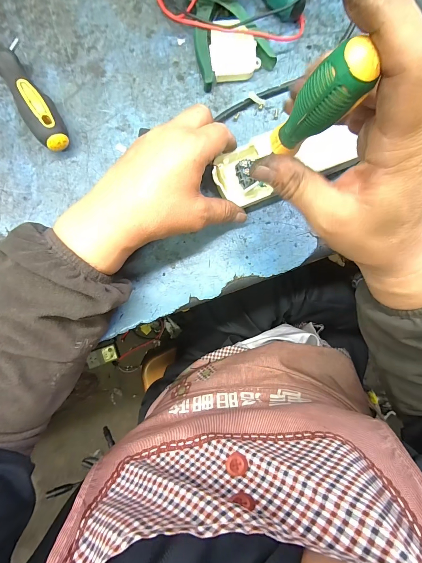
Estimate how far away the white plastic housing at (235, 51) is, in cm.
30.7
